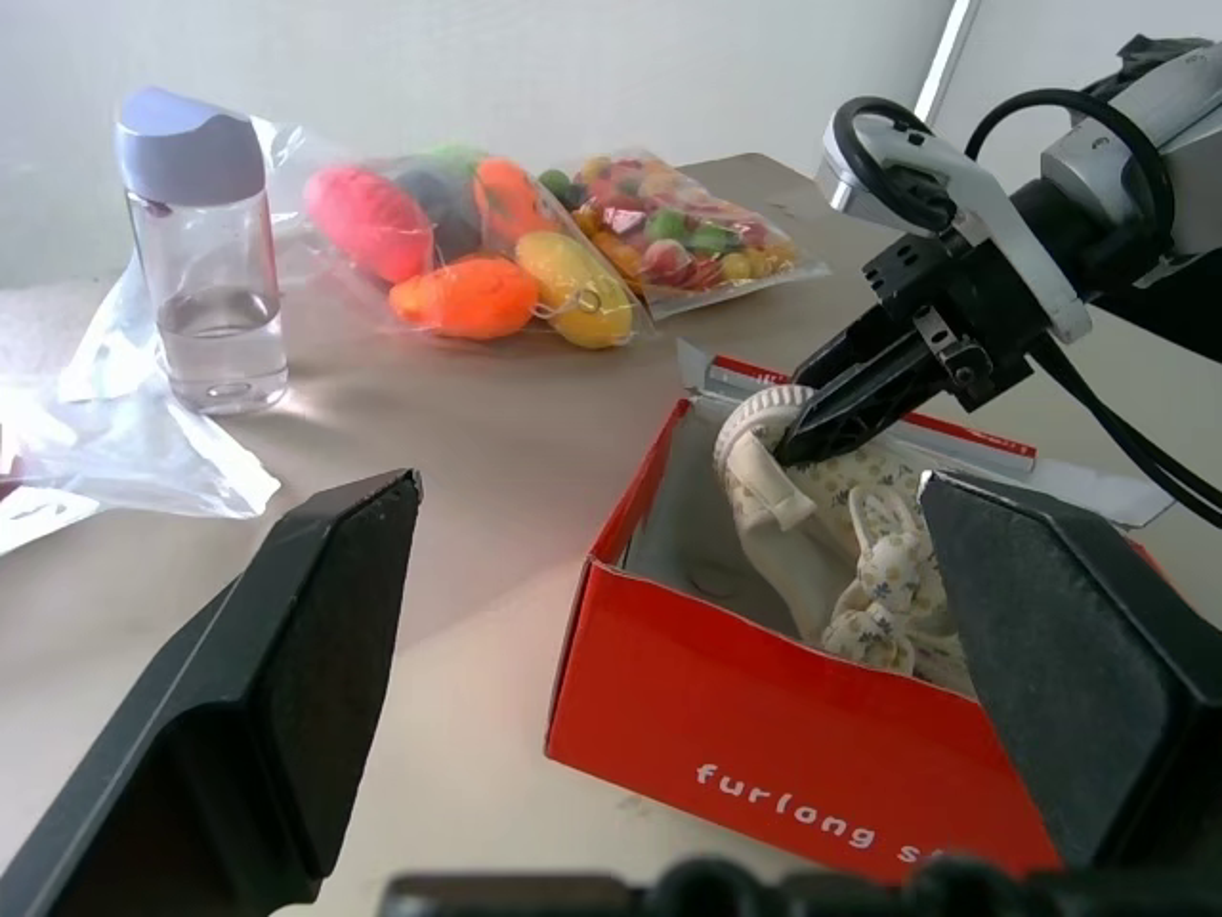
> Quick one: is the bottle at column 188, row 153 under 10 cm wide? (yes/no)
Yes.
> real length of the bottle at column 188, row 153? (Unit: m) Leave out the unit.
0.132
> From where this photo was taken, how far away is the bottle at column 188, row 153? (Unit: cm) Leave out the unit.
29.2
